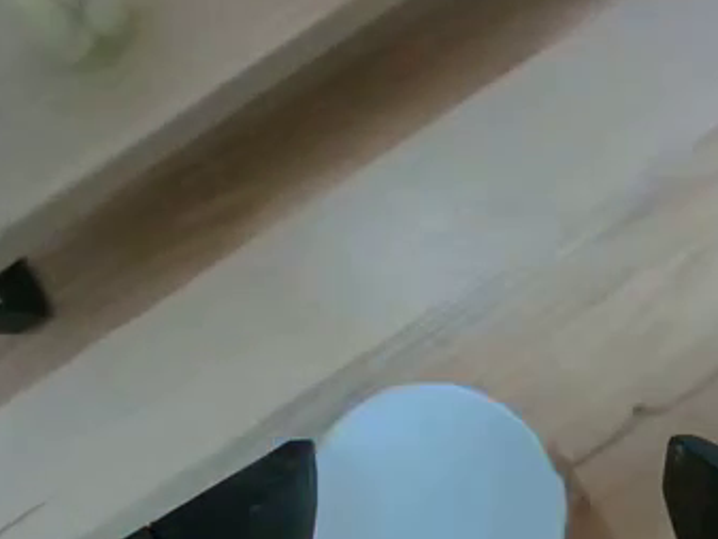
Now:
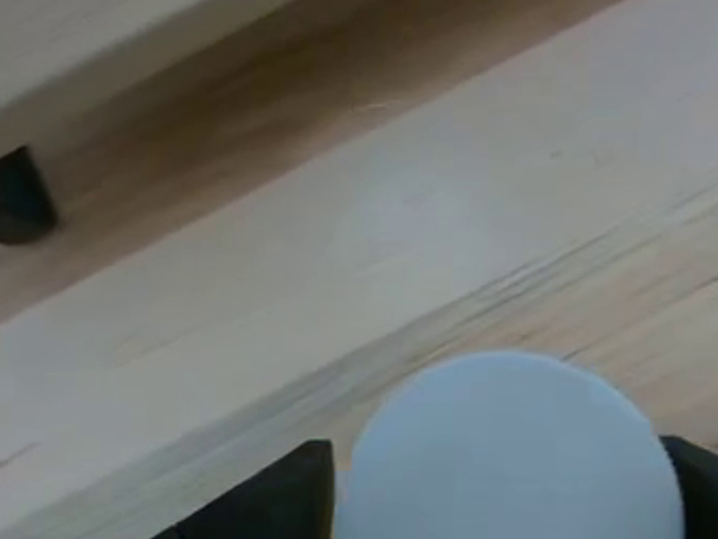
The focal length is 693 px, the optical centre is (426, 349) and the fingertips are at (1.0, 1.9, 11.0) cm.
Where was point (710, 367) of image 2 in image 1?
[599, 376]
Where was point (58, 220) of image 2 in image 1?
[50, 310]
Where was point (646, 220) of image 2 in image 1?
[537, 256]
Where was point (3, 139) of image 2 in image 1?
[6, 255]
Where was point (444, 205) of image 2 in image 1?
[370, 260]
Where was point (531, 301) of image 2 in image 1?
[447, 335]
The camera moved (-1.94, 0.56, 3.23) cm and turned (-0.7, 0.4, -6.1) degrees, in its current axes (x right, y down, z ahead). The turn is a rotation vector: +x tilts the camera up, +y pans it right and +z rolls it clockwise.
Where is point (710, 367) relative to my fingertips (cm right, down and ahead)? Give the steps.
Match in image 1: (599, 376)
Lens distortion: small
Corrected for the turn = (599, 376) rotated by (0.7, -0.4, 6.1) degrees = (590, 385)
Disparity in x = 590 - 710 = -120 px
Pixels from centre = 590 - 426 = 164 px
Depth = (focal length · move right - pixels from centre · move ahead) / disparity = (693 · (-1.94) - 164 · 3.23) / (-120) = (-1344.42 - 529.72) / (-120) = -1874.14 / (-120) = 15.6 cm
Right of the camera = (x - centre x) · depth / focal length = (710 - 426) · 15.6 / 693 = 6.4 cm
Down from the camera = (y - centre y) · depth / focal length = (367 - 349) · 15.6 / 693 = 0.4 cm
Offset = (right, down, depth) - fingertips = (6.4, 0.4, 15.6) - (1.0, 1.9, 11.0) = (5.4, -1.5, 4.6) cm
Would the fingertips close on that exact spot? no
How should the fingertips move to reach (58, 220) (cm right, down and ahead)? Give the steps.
Match in image 1: (50, 310)
Lens distortion: small
Corrected for the turn = (50, 310) rotated by (0.7, -0.4, 6.1) degrees = (50, 261)
Disparity in y = 261 - 220 = 41 px
Pixels from centre = 261 - 349 = -88 px
Depth = (focal length · move down - pixels from centre · move ahead) / disparity = (693 · 0.56 - (-88) · 3.23) / 41 = (388.08 - (-284.24)) / 41 = 672.32 / 41 = 16.4 cm
Right of the camera = (x - centre x) · depth / focal length = (58 - 426) · 16.4 / 693 = -8.7 cm
Down from the camera = (y - centre y) · depth / focal length = (220 - 349) · 16.4 / 693 = -3.1 cm
Offset = (right, down, depth) - fingertips = (-8.7, -3.1, 16.4) - (1.0, 1.9, 11.0) = (-9.7, -5.0, 5.4) cm
Would the fingertips close on that exact spot? no
